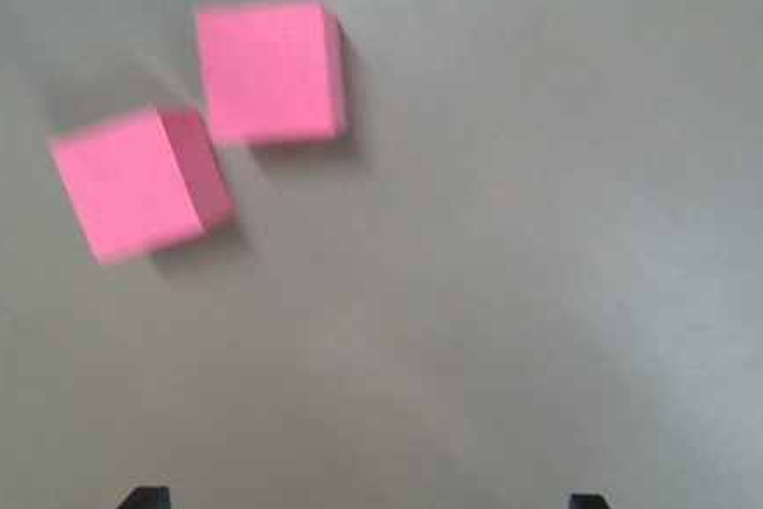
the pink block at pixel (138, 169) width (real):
0.077 m
